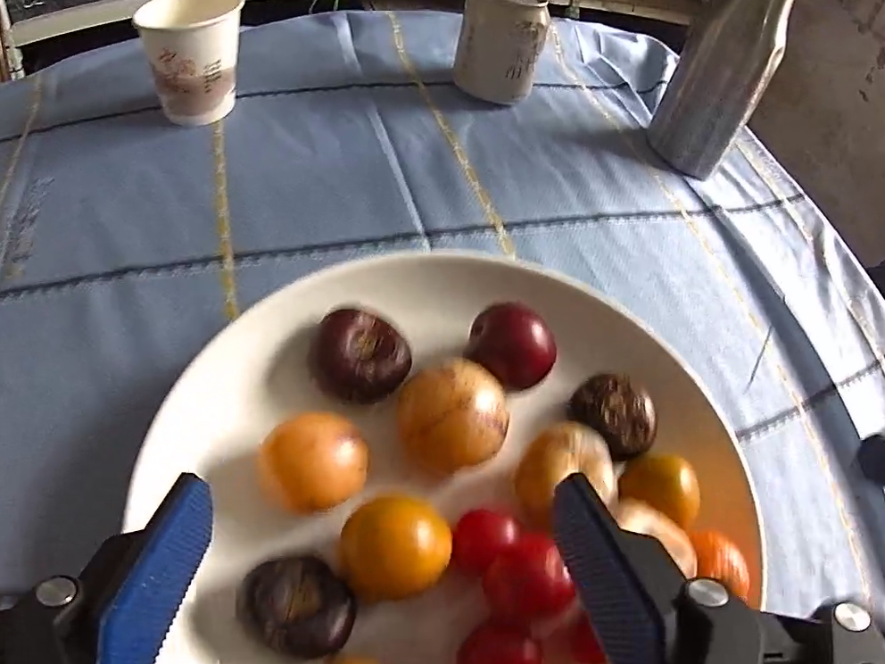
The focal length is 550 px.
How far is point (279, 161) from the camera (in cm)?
33.1
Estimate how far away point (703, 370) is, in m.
0.275
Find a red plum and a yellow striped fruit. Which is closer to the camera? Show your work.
Red plum: pixel (512, 344), depth ≈ 22.0 cm
Yellow striped fruit: pixel (452, 415), depth ≈ 19.6 cm
Comparison: 19.6 < 22.0
Answer: yellow striped fruit
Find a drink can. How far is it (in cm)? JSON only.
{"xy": [501, 40], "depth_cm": 34.6}
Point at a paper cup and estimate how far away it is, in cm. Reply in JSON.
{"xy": [189, 58], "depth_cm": 29.8}
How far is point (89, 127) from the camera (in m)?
0.341
